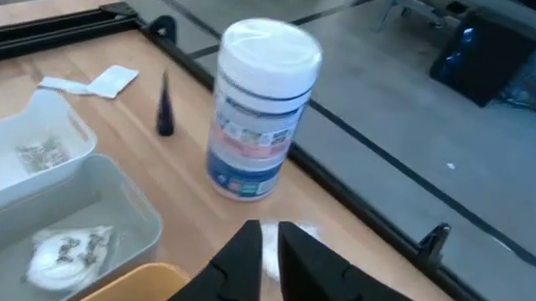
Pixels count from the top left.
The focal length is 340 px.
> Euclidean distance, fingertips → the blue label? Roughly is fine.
13in
